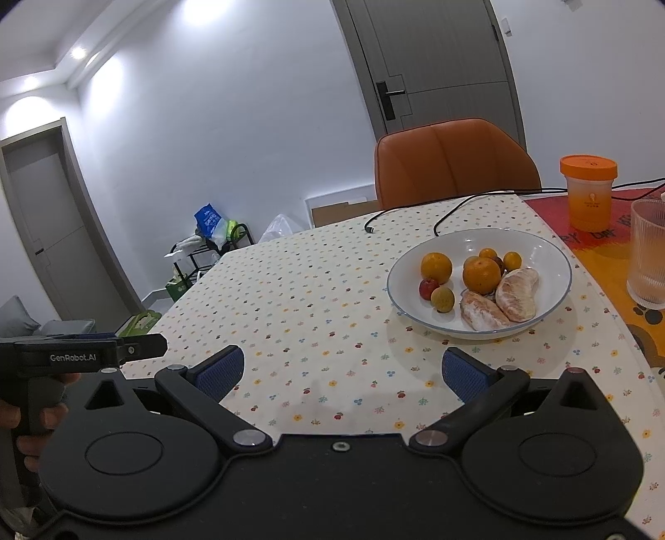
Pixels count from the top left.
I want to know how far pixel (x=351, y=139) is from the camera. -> about 67.2 inches
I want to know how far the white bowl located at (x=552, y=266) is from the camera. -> about 11.5 inches
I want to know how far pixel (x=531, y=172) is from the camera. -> about 27.5 inches
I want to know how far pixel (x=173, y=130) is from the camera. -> about 71.4 inches
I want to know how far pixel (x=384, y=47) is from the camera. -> about 54.6 inches
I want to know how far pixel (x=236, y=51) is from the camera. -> about 58.8 inches
